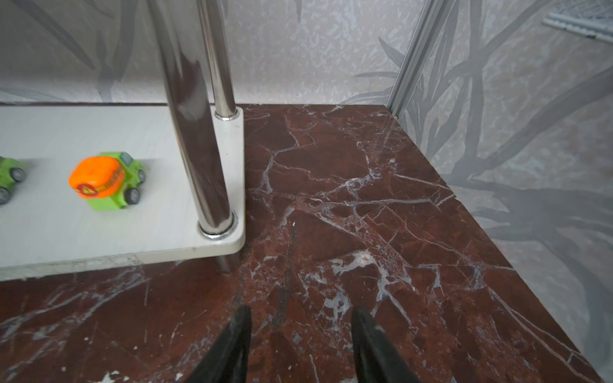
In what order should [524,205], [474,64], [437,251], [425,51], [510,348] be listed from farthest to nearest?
[425,51], [474,64], [524,205], [437,251], [510,348]

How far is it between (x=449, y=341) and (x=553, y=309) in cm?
18.3

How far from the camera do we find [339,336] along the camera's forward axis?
0.623ft

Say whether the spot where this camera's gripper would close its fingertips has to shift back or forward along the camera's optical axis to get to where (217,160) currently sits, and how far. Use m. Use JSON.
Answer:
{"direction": "forward", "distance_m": 0.038}

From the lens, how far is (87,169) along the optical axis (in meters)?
0.152

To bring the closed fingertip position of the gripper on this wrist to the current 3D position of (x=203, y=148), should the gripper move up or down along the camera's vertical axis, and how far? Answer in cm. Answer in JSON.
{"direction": "up", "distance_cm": 7.3}

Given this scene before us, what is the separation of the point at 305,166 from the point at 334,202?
7.4 centimetres

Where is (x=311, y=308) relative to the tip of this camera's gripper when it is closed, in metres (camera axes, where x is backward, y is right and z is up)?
(-0.108, 0.014, -0.051)

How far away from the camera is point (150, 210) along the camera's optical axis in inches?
6.96

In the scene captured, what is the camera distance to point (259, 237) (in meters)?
0.244

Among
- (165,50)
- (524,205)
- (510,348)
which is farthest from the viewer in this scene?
(524,205)

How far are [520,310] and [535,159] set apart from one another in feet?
0.583

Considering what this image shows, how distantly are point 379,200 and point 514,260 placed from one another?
20.4cm

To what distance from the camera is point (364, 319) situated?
0.081m

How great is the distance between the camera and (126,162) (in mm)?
175

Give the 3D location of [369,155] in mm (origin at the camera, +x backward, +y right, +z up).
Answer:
(-360, 119, 58)

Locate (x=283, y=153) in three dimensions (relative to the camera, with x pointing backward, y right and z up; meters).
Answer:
(-0.344, -0.024, 0.059)

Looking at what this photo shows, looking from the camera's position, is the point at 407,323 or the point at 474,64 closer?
the point at 407,323

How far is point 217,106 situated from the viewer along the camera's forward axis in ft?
0.869

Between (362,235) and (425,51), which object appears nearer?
(362,235)

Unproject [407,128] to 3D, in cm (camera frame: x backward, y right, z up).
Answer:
(-49.6, 25.1, 13.8)

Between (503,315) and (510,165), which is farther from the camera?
(510,165)

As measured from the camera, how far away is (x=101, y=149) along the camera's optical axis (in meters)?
0.218

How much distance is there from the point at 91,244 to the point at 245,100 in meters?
0.379

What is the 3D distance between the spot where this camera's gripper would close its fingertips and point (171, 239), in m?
0.118

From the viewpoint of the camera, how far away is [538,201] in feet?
0.894

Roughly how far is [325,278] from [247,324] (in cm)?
14.9
